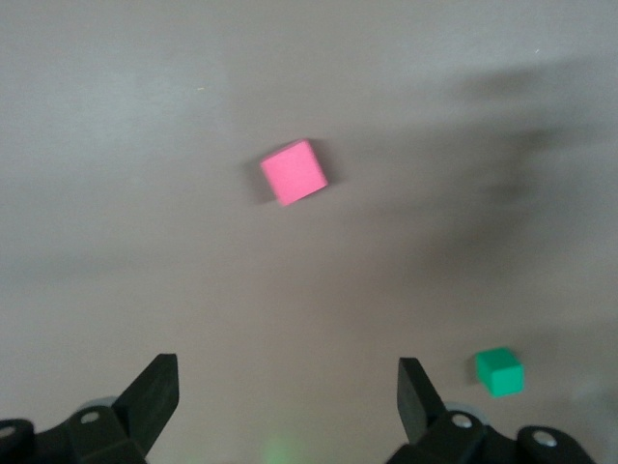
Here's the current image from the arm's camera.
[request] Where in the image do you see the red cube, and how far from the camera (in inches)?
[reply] (x=294, y=172), 17.5 in
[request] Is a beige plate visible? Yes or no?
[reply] no
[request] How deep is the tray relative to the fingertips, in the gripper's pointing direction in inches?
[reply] The camera can't see the tray from here.
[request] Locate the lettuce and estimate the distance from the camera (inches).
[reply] I can't find the lettuce in this picture.
